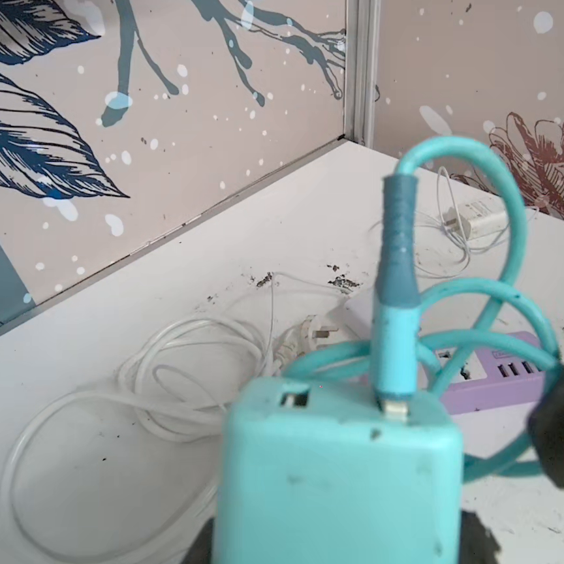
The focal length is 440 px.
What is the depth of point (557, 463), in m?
0.087
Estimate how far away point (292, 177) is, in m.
0.662
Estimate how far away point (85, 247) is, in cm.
51.6
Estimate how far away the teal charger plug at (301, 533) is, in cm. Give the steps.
Physical size ≈ 3.9 cm
Edge pixels: (215, 528), (458, 542)
Apparent size = √((458 - 215)² + (542 - 528)²) = 243 px
Distance = focal length · physical size / apparent size = 440 · 3.9 / 243 = 7.1 cm
